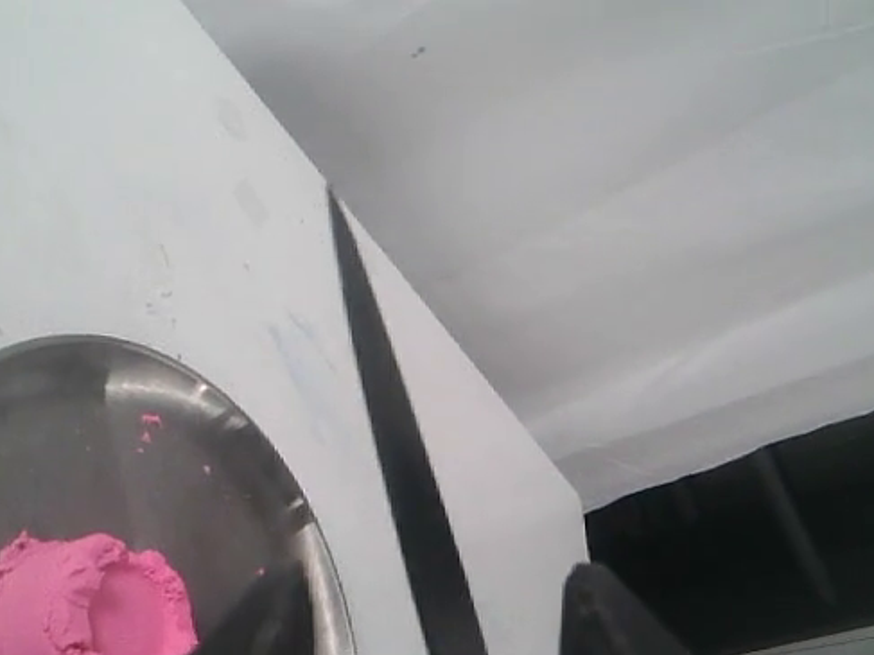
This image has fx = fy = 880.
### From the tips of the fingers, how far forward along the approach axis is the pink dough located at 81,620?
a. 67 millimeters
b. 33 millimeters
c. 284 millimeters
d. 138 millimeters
d

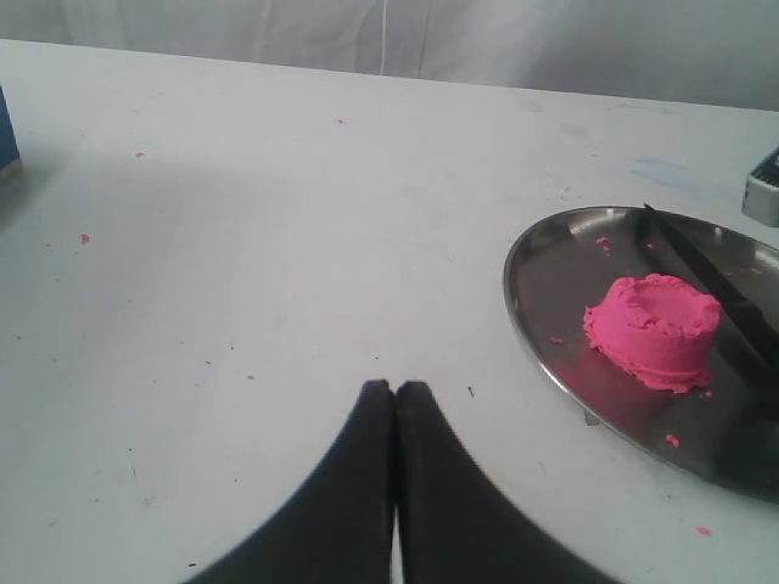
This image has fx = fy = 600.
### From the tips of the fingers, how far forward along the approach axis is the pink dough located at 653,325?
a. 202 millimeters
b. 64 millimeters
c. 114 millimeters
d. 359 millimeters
a

